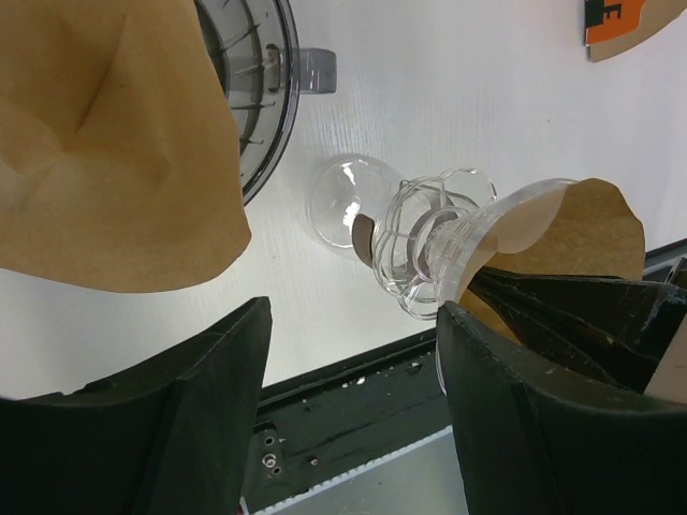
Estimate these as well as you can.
From where the camera stands, is the surface at [411, 387] or the surface at [183, 385] closer? The surface at [183, 385]
From where the camera stands, is the surface at [602, 363] or the surface at [268, 477] closer? The surface at [602, 363]
From where the camera stands, is the surface at [287, 302] or the surface at [473, 341] closer? The surface at [473, 341]
Could you estimate how far the surface at [352, 206] is from the camera? A rough figure will do. 38 cm
How distant is the surface at [287, 302] from the surface at [602, 363]? A rough figure will do. 28 cm
How far is the surface at [268, 477] away from the surface at [183, 385]? A rough figure will do. 41 cm
